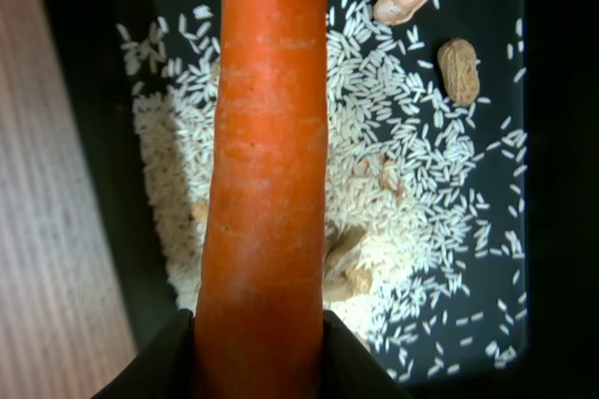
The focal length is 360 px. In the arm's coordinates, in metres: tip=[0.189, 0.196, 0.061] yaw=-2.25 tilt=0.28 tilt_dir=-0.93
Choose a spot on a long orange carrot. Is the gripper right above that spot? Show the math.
Long orange carrot: at (260, 306)
Where the gripper would land: (251, 328)
Gap right in the picture ≈ 0.001 m
Gap up in the picture ≈ 0.015 m
Picture right, in the arm's axes = (cos(yaw), sin(yaw)) = (cos(-2.25), sin(-2.25)) = (-0.628, -0.778)
Picture up, in the arm's axes = (-sin(yaw), cos(yaw)) = (0.778, -0.628)
Move = gap right × picture right + gap up × picture up = 0.001 × (-0.628, -0.778) + 0.015 × (0.778, -0.628) = (0.011, -0.010) m
Goal = tip + move = (0.189, 0.196) + (0.011, -0.010) = (0.200, 0.186) m
Distance to move = √(0.011² + (-0.010)²) = 0.015 m
Lined up (within 0.02 m)? 0.015 < 0.02, so yes
